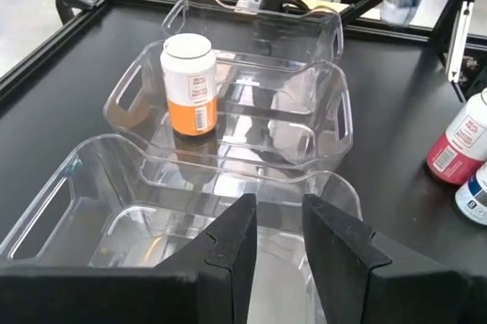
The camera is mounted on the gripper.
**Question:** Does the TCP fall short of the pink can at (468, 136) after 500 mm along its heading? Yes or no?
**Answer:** No.

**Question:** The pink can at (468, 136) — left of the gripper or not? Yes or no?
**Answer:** No.

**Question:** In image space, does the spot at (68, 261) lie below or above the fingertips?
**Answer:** Below.

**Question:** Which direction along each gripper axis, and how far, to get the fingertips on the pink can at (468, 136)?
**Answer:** 243 mm to the right; 42 mm down; 249 mm forward.

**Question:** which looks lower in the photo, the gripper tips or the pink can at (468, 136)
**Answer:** The gripper tips.

